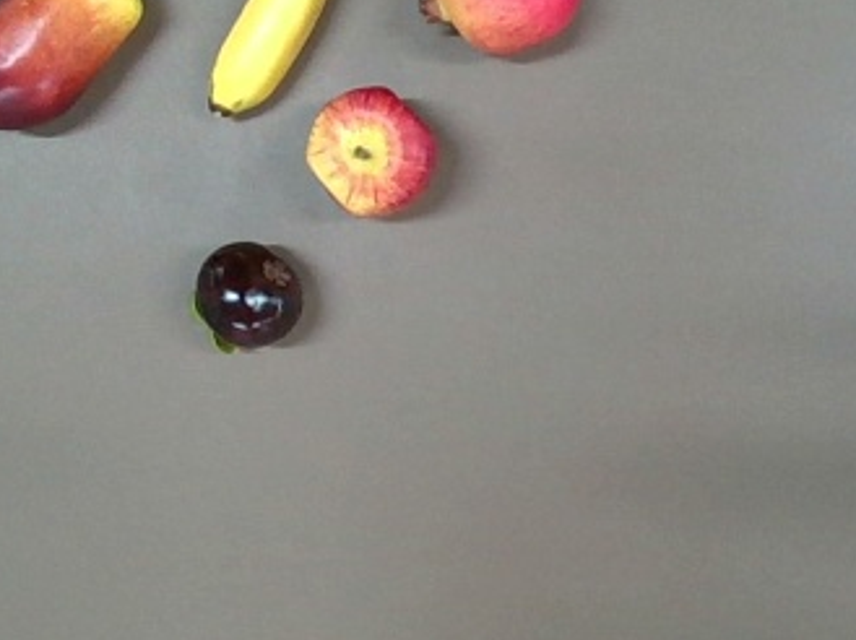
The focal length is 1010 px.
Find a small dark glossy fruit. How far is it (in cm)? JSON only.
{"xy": [248, 292], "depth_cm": 55.8}
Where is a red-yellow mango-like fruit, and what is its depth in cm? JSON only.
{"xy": [45, 37], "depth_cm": 54.7}
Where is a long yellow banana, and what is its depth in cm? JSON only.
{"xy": [277, 19], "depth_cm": 55.5}
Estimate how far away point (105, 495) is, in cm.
63.1
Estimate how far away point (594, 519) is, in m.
0.616
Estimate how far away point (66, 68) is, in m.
0.556
